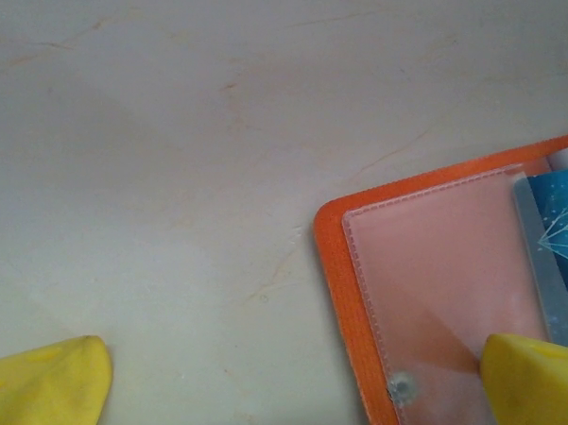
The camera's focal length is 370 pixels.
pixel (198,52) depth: 109 millimetres
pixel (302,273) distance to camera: 102 millimetres
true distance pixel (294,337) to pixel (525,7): 127 millimetres
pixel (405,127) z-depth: 110 millimetres
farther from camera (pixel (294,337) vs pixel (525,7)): pixel (525,7)
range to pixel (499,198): 109 millimetres
